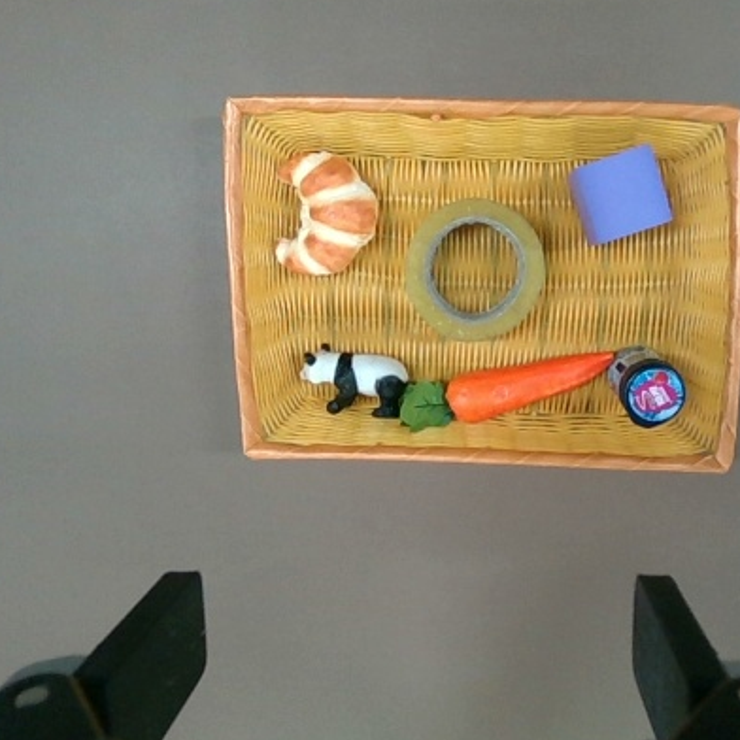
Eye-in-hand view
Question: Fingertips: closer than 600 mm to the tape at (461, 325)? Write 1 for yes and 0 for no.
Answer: 1

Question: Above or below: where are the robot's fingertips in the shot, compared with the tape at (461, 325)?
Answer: below

